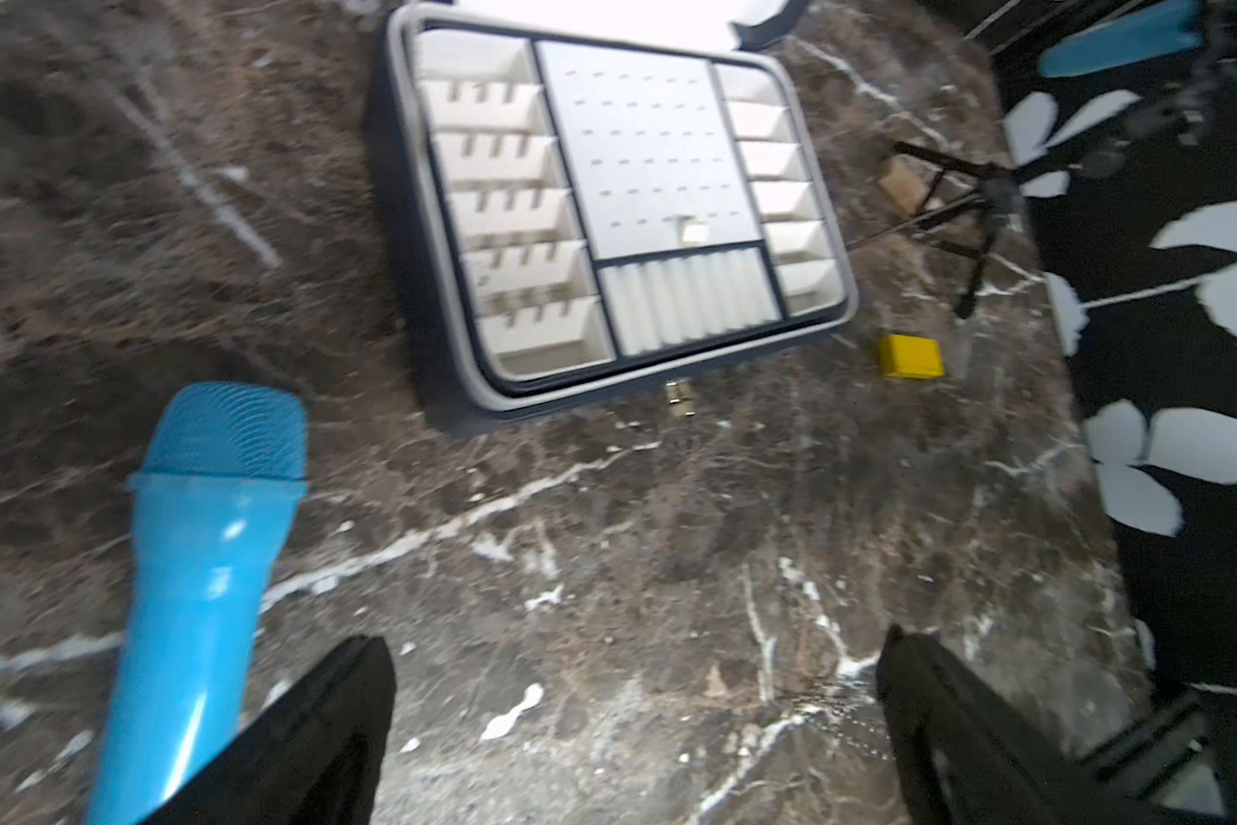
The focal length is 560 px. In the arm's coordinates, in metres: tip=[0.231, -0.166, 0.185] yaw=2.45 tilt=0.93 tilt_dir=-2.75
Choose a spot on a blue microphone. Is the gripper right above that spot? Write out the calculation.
Blue microphone: at (201, 550)
Where the gripper would land: (420, 587)
Gap right in the picture ≈ -0.075 m
Gap up in the picture ≈ 0.016 m
Picture right, in the arm's axes = (cos(yaw), sin(yaw)) = (cos(2.45), sin(2.45)) = (-0.770, 0.638)
Picture up, in the arm's axes = (-sin(yaw), cos(yaw)) = (-0.638, -0.770)
Move = gap right × picture right + gap up × picture up = -0.075 × (-0.770, 0.638) + 0.016 × (-0.638, -0.770) = (0.048, -0.060) m
New position = tip + move = (0.231, -0.166) + (0.048, -0.060) = (0.279, -0.226) m
Distance to move = √(0.048² + (-0.060)²) = 0.077 m
Lined up (within 0.02 m)? 0.077 ≥ 0.02, so no
